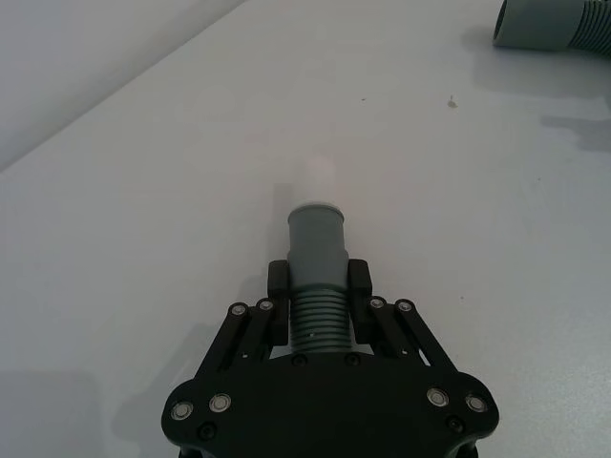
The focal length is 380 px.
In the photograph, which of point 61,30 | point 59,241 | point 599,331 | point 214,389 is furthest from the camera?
point 61,30

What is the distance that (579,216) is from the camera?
17.9 cm

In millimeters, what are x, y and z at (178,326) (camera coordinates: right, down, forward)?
(-54, 41, 159)

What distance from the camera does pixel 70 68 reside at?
0.24 metres

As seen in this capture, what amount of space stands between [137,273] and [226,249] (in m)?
0.04

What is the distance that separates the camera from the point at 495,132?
21.1 centimetres

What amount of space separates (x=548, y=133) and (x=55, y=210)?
26.8cm

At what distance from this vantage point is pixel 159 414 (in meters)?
0.14

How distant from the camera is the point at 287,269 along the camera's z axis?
0.16 metres

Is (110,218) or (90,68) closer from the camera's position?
(110,218)

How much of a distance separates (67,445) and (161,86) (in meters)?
0.20

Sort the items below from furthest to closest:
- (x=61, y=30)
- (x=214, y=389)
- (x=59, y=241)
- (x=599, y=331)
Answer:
1. (x=61, y=30)
2. (x=59, y=241)
3. (x=599, y=331)
4. (x=214, y=389)

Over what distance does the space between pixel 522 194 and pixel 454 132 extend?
51mm

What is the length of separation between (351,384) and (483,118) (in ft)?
0.60

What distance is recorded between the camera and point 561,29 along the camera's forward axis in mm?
218

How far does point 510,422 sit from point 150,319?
14.8 centimetres

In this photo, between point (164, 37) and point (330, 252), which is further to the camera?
point (164, 37)

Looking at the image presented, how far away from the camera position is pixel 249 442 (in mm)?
84

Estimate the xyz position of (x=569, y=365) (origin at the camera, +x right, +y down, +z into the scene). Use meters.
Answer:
(0.104, 0.053, 0.146)

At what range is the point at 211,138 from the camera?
0.22 metres

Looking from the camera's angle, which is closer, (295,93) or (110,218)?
(110,218)

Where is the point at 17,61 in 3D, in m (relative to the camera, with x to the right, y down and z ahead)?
(-0.165, -0.097, 0.214)

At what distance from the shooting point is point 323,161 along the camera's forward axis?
0.20 meters
